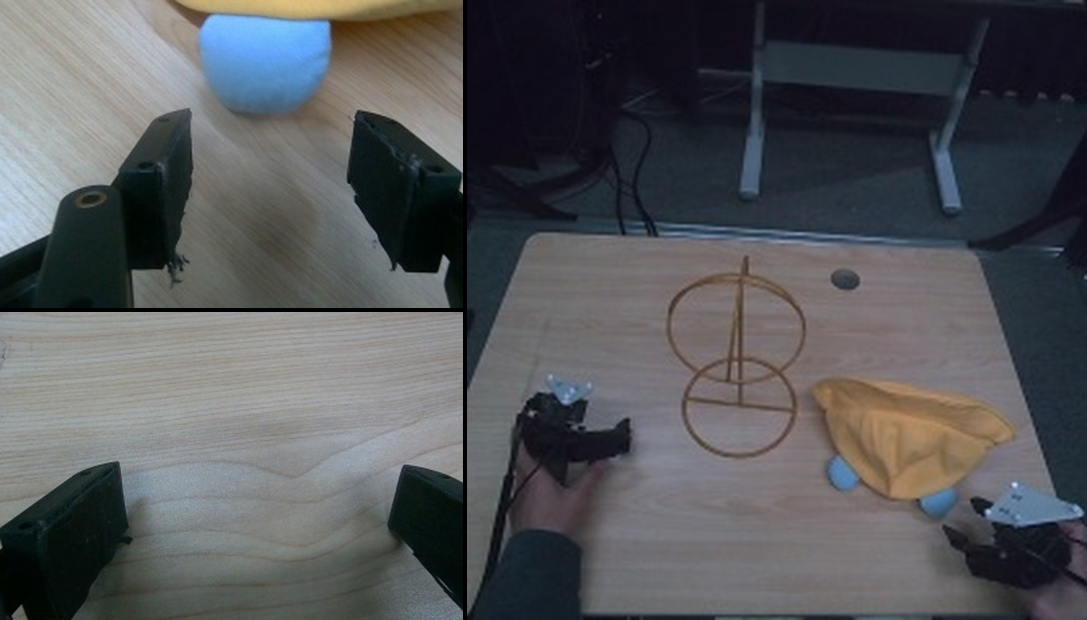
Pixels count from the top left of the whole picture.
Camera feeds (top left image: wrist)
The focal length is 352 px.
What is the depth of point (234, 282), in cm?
11.1
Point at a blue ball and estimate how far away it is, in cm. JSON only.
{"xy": [266, 63], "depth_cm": 11.0}
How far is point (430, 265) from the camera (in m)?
0.073
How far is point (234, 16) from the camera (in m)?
0.118
